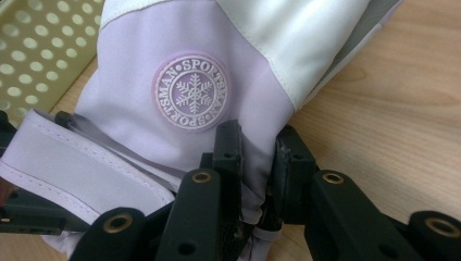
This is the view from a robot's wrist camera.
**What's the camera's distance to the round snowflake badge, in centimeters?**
8.8 centimetres

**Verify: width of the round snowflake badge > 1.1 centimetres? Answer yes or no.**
Yes

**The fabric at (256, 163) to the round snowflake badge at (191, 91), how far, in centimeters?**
3.7 centimetres

